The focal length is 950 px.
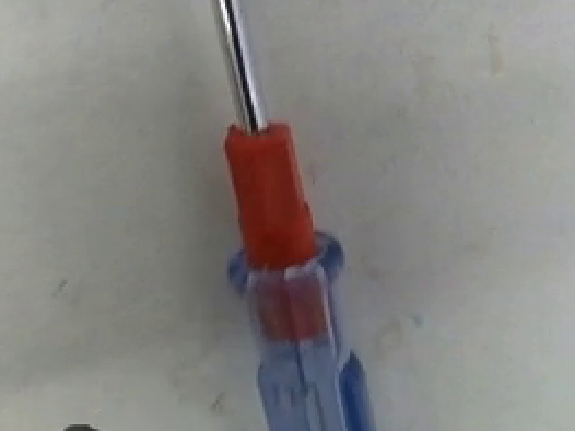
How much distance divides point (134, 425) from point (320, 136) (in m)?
0.065

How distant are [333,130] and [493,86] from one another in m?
0.032

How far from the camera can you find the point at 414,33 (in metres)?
0.171

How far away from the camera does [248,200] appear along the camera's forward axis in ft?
0.525

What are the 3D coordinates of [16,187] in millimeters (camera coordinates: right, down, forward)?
(-45, -4, 158)

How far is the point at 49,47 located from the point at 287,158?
0.137ft

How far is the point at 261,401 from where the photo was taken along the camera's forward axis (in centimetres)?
18.0

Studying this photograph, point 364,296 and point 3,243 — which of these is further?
point 364,296

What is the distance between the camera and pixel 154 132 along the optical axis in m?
0.163

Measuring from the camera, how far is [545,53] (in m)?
0.180

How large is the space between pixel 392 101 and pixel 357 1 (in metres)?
0.019

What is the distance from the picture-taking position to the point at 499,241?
19.0cm

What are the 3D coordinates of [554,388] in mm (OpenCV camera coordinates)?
(59, 38, 208)

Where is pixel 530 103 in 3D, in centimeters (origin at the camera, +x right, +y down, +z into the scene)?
(4.6, -2.1, 18.2)

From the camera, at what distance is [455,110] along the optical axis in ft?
0.584

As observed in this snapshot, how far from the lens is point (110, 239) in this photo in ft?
0.545

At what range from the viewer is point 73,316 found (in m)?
0.168

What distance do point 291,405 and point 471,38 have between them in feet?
0.244

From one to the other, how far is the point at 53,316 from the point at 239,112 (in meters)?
0.048
